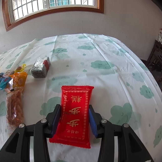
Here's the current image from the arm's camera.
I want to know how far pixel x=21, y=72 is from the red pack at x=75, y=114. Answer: About 15.2 cm.
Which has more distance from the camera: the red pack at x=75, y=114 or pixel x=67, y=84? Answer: Pixel x=67, y=84 is further away.
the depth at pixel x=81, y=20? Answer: 84.2 cm, roughly.
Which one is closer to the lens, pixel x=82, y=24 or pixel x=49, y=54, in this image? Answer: Going with pixel x=49, y=54.
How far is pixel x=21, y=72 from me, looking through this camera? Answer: It's roughly 13.9 cm from the lens.
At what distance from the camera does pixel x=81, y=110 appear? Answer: Looks like 10.7 cm.
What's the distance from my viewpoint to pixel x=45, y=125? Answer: The camera is 6.4 cm from pixel x=45, y=125.
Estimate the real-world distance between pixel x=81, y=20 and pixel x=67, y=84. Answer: Estimated: 109.9 cm.
